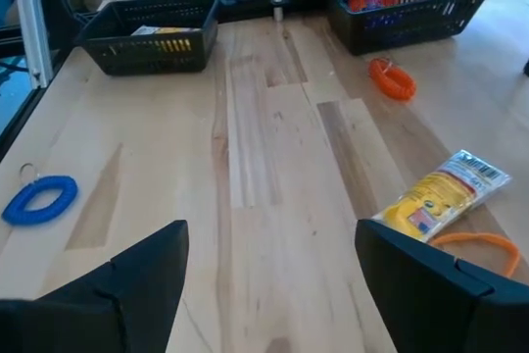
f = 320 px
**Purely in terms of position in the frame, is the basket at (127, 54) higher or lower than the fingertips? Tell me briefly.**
In the frame, the basket at (127, 54) appears higher than the fingertips.

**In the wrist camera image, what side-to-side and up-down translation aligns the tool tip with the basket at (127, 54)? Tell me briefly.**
That's 5.9 inches left and 2.3 inches up.

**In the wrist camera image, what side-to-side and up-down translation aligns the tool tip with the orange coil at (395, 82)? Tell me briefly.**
That's 5.2 inches right and 1.3 inches up.

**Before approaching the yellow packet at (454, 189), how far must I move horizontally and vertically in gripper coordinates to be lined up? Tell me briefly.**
The gripper should go 4.8 inches right and 0.9 inches down.

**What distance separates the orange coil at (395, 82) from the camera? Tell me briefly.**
That's 12.2 inches.

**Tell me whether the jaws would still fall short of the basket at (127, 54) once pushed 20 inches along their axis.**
No

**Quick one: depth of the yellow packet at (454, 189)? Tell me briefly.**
8.0 inches.

